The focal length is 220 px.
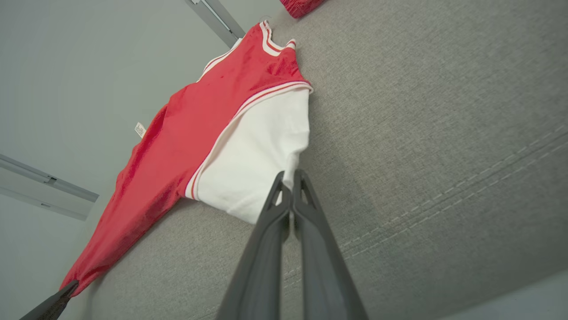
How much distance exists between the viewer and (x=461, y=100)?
0.118 meters

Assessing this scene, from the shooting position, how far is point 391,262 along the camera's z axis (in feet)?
0.383

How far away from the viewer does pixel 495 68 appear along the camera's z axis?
4.48 inches

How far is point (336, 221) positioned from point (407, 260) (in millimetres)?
42

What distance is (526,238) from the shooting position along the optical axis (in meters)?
0.095

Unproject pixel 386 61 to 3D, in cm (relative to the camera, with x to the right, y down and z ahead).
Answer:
(7.2, -6.9, 15.4)

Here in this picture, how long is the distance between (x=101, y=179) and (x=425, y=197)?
1092 millimetres

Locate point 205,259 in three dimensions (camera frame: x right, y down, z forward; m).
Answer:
(-0.065, 0.083, 0.178)

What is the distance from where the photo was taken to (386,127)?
135mm

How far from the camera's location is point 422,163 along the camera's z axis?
0.119m

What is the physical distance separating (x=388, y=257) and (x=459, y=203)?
0.046m

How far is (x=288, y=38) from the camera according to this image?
25.4cm

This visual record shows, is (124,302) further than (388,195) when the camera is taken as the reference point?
Yes

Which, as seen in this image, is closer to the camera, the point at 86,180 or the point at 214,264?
the point at 214,264

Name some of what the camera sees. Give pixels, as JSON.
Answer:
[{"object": "white sleeve", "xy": [262, 160]}]

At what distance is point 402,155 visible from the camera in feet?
0.412

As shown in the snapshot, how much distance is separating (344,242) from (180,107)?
334 millimetres

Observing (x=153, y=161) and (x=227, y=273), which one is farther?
(x=153, y=161)
